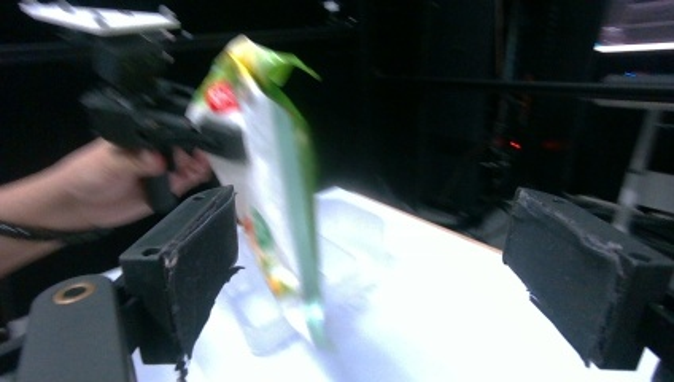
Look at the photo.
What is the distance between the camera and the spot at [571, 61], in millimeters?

The camera is 1699 mm from the spot at [571, 61].

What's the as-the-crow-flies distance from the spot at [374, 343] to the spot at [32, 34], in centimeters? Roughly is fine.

About 109 cm.

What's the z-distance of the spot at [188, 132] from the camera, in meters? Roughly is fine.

Close to 0.24 m.

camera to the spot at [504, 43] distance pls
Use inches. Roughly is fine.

62 in.

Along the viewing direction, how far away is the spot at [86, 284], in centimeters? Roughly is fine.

Roughly 6 cm.

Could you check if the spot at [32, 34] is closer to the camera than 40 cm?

No

